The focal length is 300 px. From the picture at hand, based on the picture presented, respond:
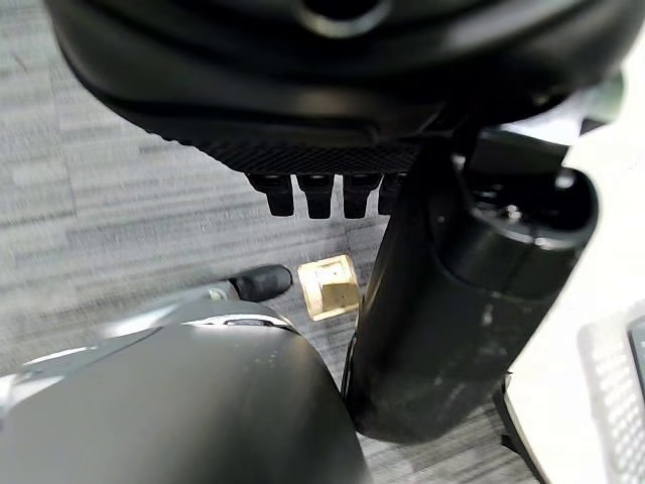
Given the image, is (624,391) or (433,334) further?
(624,391)

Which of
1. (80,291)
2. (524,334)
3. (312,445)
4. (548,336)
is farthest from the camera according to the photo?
(80,291)

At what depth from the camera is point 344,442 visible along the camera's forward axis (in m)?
0.086

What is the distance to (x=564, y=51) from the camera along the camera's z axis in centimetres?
4.0

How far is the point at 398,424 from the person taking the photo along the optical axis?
79mm

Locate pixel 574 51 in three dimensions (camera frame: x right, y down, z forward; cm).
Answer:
(3.1, -2.7, 4.0)

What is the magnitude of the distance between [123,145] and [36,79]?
198mm

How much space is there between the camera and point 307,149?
0.071 metres

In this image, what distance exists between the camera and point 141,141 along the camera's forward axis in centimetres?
57.5

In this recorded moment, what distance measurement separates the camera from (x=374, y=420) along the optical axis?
3.25 inches

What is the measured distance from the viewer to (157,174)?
57.4 centimetres

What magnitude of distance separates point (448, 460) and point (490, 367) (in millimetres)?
719

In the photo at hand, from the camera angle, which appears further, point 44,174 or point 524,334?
point 44,174

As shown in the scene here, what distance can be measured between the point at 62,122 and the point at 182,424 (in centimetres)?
71.9

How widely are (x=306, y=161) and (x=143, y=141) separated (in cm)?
64.2

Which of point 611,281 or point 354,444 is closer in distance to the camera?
point 354,444

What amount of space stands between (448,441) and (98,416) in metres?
0.727

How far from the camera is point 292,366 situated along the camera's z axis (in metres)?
0.104

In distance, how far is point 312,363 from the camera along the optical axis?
0.349 ft

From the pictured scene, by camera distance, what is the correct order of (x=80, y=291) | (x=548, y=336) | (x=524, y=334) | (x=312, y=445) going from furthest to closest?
(x=80, y=291), (x=548, y=336), (x=312, y=445), (x=524, y=334)

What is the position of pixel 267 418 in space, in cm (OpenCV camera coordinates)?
(-2.0, 4.6, 8.7)

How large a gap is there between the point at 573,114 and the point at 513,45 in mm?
15

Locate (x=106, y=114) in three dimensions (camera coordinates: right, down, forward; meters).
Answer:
(-0.436, -0.267, 0.567)
